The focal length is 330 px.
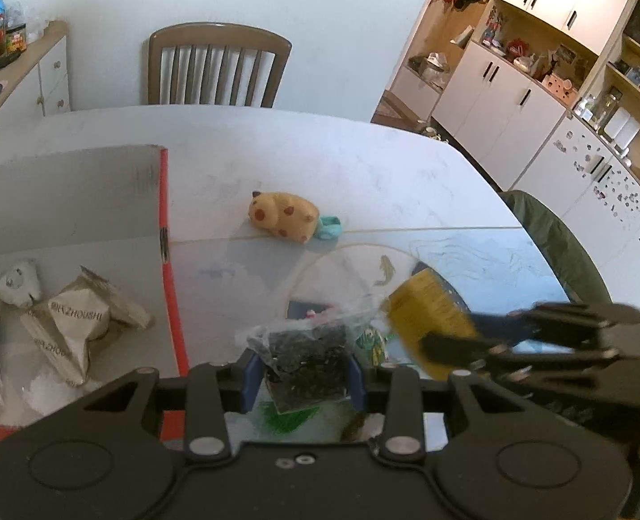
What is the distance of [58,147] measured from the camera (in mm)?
346

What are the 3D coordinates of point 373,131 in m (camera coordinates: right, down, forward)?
(0.107, -0.254, 0.618)

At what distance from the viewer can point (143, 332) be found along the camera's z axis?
246 mm

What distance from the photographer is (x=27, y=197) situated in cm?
20.9

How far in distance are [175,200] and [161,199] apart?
6.18 inches

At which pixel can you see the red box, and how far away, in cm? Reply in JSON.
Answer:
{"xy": [170, 280], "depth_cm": 17.6}

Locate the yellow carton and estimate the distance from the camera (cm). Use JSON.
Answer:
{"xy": [429, 320], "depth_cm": 18.3}

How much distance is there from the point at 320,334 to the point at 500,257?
0.474 metres

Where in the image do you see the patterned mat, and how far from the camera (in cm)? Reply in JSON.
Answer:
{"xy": [469, 253], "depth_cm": 47.1}

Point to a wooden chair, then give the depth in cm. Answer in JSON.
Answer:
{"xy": [223, 76], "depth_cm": 95.8}

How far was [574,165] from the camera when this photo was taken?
60.23 inches

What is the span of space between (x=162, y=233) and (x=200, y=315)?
10.8cm

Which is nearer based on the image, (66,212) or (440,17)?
(66,212)

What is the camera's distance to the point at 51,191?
8.64 inches

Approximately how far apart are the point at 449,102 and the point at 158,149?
106.13 inches

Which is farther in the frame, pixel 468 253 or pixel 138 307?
pixel 468 253

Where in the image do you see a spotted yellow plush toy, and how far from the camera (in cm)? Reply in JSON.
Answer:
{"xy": [284, 216], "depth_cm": 33.8}

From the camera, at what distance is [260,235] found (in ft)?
1.185

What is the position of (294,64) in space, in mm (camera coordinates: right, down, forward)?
(-89, -743, 1109)

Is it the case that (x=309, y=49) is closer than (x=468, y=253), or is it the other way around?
(x=468, y=253)

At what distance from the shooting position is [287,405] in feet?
0.440

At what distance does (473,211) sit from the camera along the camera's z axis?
557mm
